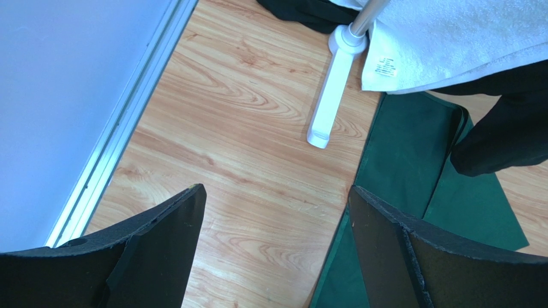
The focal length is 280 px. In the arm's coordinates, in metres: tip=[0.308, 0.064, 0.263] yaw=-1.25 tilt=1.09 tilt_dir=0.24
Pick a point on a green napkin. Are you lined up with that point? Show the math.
Green napkin: pixel (406, 172)
Spot straight below the gripper: (250, 207)
Offset right in the picture ~ 0.246 m
Offset up in the picture ~ 0.057 m
Picture right, in the arm's axes = (cos(yaw), sin(yaw)) = (cos(-1.25), sin(-1.25)) = (0.315, -0.949)
Picture up, in the arm's axes = (-sin(yaw), cos(yaw)) = (0.949, 0.315)
Move = offset right * picture right + offset up * picture up = 0.246 * (0.315, -0.949) + 0.057 * (0.949, 0.315) = (0.132, -0.215) m
Target = tip + move = (0.308, 0.064) + (0.132, -0.215) = (0.440, -0.151) m
Distance to move = sqrt(0.132**2 + (-0.215)**2) = 0.252 m
Lined up (within 0.02 m)? 0.252 >= 0.02, so no
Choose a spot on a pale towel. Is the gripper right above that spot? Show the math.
Pale towel: pixel (446, 42)
Spot straight below the gripper: (250, 207)
Offset right in the picture ~ 0.222 m
Offset up in the picture ~ 0.196 m
Picture right, in the arm's axes = (cos(yaw), sin(yaw)) = (cos(-1.25), sin(-1.25)) = (0.315, -0.949)
Picture up, in the arm's axes = (-sin(yaw), cos(yaw)) = (0.949, 0.315)
Move = offset right * picture right + offset up * picture up = 0.222 * (0.315, -0.949) + 0.196 * (0.949, 0.315) = (0.256, -0.149) m
Target = tip + move = (0.308, 0.064) + (0.256, -0.149) = (0.564, -0.085) m
Distance to move = sqrt(0.256**2 + (-0.149)**2) = 0.296 m
Lined up (within 0.02 m)? 0.296 >= 0.02, so no
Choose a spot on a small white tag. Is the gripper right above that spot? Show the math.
Small white tag: pixel (385, 69)
Spot straight below the gripper: (250, 207)
Offset right in the picture ~ 0.188 m
Offset up in the picture ~ 0.200 m
Picture right, in the arm's axes = (cos(yaw), sin(yaw)) = (cos(-1.25), sin(-1.25)) = (0.315, -0.949)
Picture up, in the arm's axes = (-sin(yaw), cos(yaw)) = (0.949, 0.315)
Move = offset right * picture right + offset up * picture up = 0.188 * (0.315, -0.949) + 0.200 * (0.949, 0.315) = (0.249, -0.115) m
Target = tip + move = (0.308, 0.064) + (0.249, -0.115) = (0.557, -0.051) m
Distance to move = sqrt(0.249**2 + (-0.115)**2) = 0.274 m
Lined up (within 0.02 m)? 0.274 >= 0.02, so no
